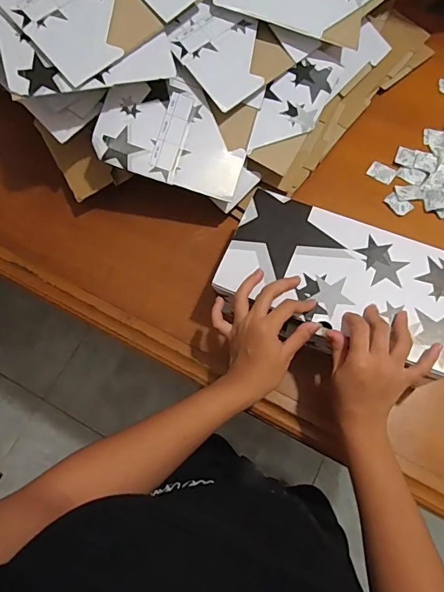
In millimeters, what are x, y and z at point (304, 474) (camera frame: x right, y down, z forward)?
(231, 498, 1243)

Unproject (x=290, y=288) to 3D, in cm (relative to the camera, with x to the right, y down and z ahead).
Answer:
(7.8, -0.8, 49.8)

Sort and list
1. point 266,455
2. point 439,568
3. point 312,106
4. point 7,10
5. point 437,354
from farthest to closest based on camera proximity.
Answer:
point 266,455
point 312,106
point 7,10
point 437,354
point 439,568

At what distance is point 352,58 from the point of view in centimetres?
69.8

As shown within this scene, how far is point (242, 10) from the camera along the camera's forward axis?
59.3 centimetres

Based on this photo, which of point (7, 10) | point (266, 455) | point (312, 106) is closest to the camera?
point (7, 10)

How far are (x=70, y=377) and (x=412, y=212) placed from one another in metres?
1.15

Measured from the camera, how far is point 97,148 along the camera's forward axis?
0.57 meters

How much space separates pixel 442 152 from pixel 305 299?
37.1 centimetres

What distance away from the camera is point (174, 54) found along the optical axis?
564 mm

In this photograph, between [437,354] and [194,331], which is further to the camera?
[194,331]

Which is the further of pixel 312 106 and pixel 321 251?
pixel 312 106

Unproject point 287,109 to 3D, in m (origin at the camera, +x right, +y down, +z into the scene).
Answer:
(0.095, -0.271, 0.624)

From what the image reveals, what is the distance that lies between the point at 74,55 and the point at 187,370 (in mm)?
424

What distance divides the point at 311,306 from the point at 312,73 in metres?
0.37

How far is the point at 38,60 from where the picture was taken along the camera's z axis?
1.718ft

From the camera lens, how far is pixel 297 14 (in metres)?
0.60

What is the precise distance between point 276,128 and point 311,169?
0.09 metres

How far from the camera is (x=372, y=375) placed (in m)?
0.44

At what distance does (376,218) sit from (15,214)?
0.55 metres

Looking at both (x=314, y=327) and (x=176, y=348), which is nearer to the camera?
(x=314, y=327)

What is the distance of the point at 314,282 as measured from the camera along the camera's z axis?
51.4cm

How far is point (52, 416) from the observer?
133.9 centimetres
